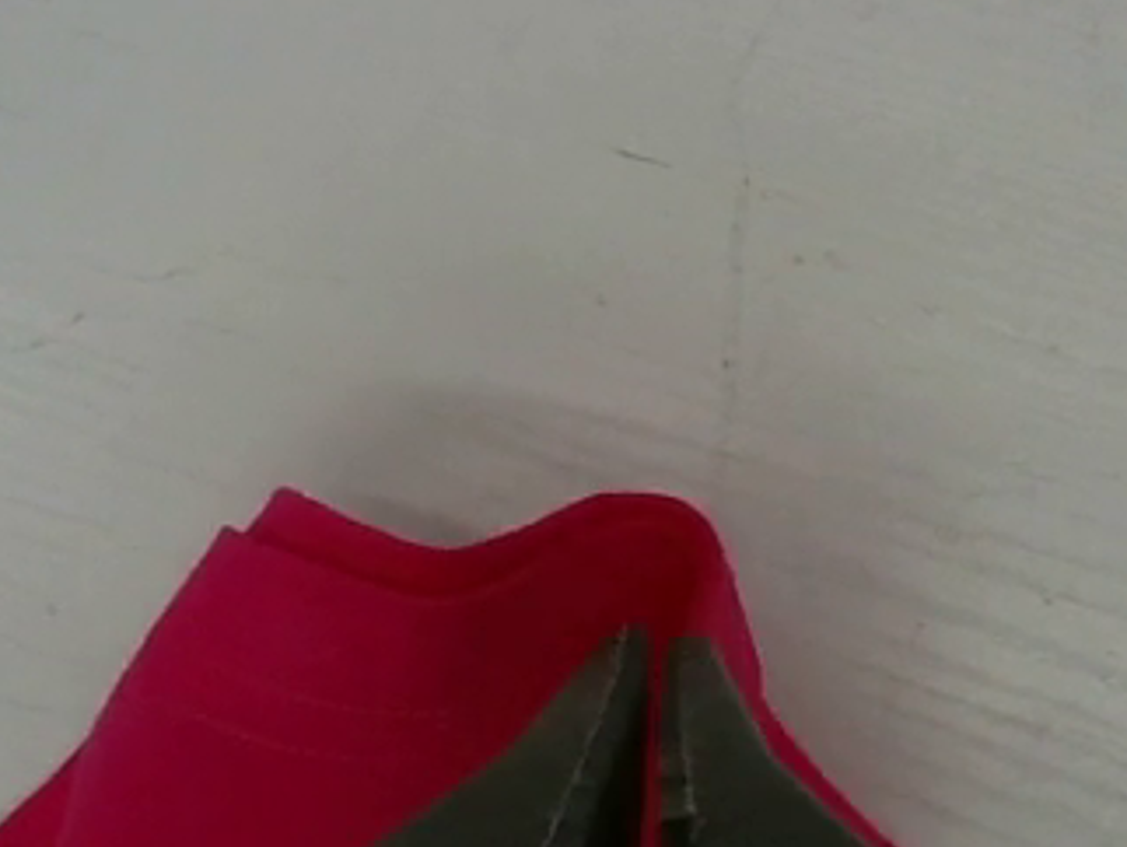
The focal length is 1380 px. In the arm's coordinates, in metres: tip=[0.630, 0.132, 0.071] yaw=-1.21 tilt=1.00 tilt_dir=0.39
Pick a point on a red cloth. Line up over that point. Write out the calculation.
Red cloth: at (334, 670)
Where the gripper would land: (682, 670)
Error right in the picture ≈ -0.044 m
Error up in the picture ≈ 0.000 m
Picture right, in the arm's axes = (cos(yaw), sin(yaw)) = (cos(-1.21), sin(-1.21)) = (0.353, -0.936)
Picture up, in the arm's axes = (-sin(yaw), cos(yaw)) = (0.936, 0.353)
Move = error right * picture right + error up * picture up = -0.044 * (0.353, -0.936) + 0.000 * (0.936, 0.353) = (-0.016, 0.041) m
Target = tip + move = (0.630, 0.132) + (-0.016, 0.041) = (0.614, 0.173) m
Distance to move = sqrt((-0.016)^2 + 0.041^2) = 0.044 m
Already lined up (within 0.02 m)? 0.044 >= 0.02, so no
